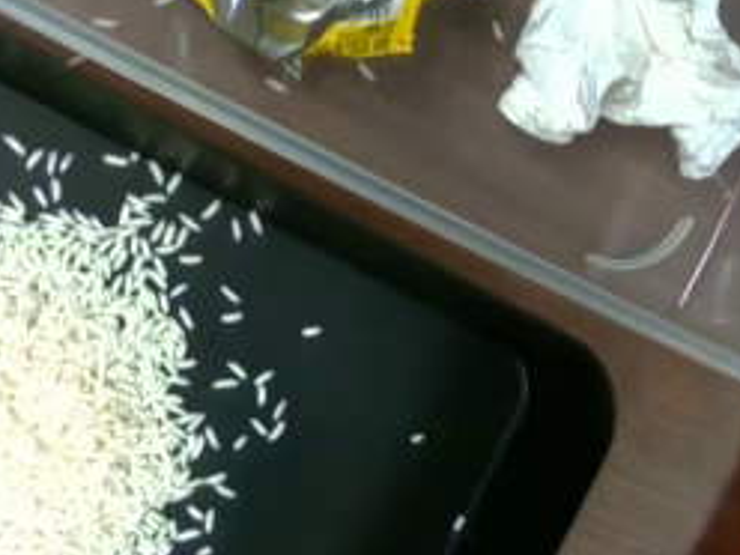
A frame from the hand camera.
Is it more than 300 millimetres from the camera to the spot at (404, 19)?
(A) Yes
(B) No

(B)

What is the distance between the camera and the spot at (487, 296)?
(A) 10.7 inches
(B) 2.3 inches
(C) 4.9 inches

(A)

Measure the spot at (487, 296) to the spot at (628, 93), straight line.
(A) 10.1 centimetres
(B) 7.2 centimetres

(B)

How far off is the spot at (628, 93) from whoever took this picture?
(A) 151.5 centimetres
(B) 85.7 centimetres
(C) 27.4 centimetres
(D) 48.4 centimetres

(C)

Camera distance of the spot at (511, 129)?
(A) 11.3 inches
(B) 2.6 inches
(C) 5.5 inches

(A)

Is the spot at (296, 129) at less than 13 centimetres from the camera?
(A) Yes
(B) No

(B)

